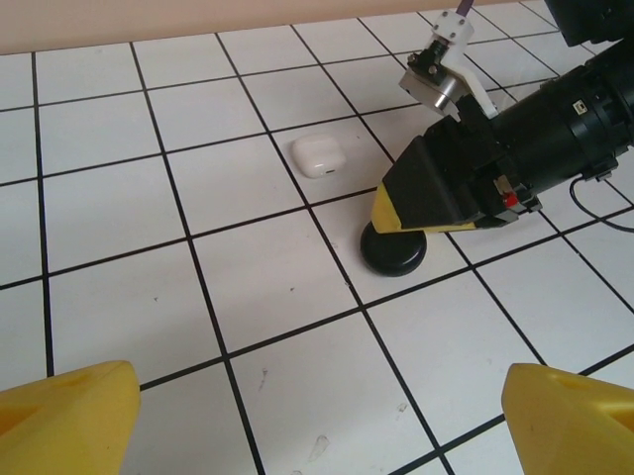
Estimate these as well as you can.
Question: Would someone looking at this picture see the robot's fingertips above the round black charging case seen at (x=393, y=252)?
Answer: no

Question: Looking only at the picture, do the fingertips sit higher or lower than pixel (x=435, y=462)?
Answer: higher

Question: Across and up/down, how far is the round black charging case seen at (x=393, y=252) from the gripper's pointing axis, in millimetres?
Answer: right: 55 millimetres, down: 64 millimetres

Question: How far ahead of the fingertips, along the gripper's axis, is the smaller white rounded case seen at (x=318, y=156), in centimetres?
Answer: about 27.6 centimetres

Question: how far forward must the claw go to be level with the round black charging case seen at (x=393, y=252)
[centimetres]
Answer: about 18.5 centimetres

